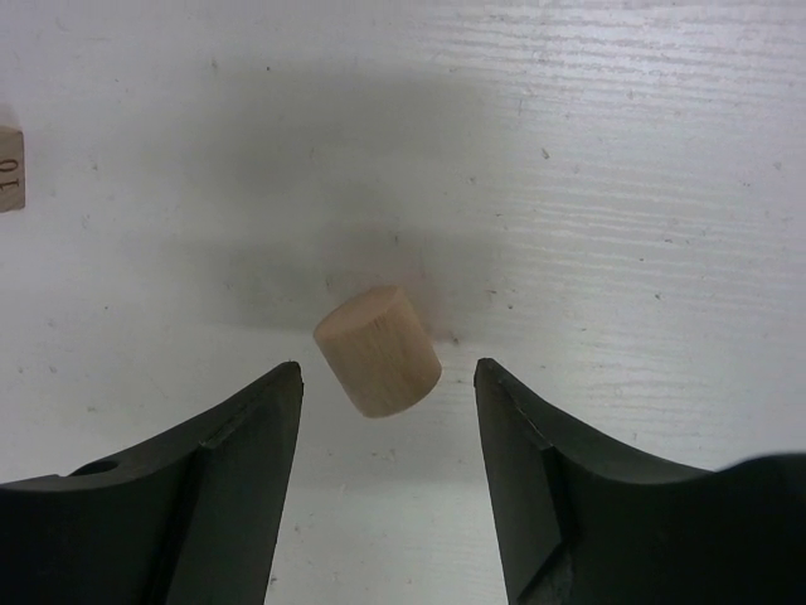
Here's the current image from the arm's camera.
<question>To check whether a tray fits between them, you run a ruler from the short wooden cylinder near (378, 349) toward the numbered block near (10, 167). Which way in the picture does it point, right or left? Format: JSON</question>
<answer>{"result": "left"}</answer>
<question>If I'm facing the camera, should I look to my left or right of the numbered block near (10, 167) to find the short wooden cylinder near (378, 349)? Format: JSON</question>
<answer>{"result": "left"}</answer>
